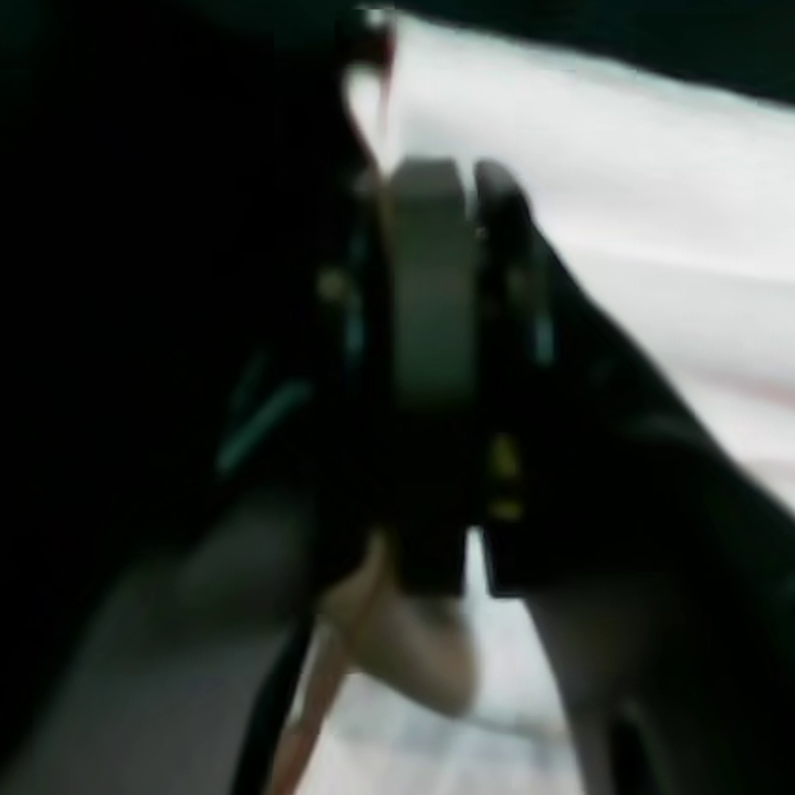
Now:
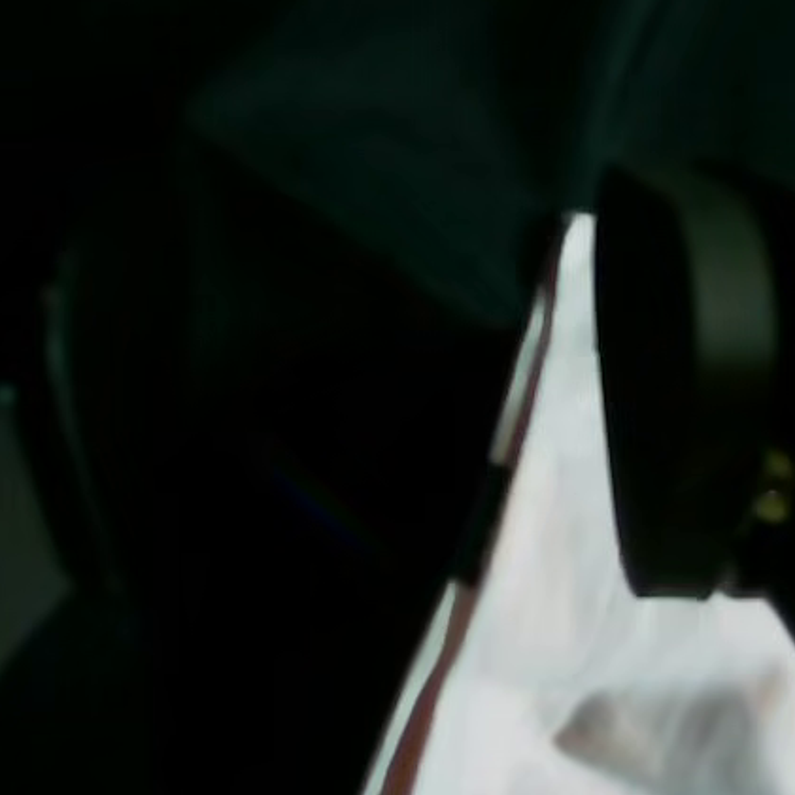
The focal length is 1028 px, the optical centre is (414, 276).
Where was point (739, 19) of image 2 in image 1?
out of view
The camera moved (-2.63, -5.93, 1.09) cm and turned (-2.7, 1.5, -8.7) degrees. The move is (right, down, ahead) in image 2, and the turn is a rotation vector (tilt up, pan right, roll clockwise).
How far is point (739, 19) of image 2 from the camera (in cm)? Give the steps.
Same point in image 1: out of view, so can't triangulate
Estimated depth ≈ 21.5 cm
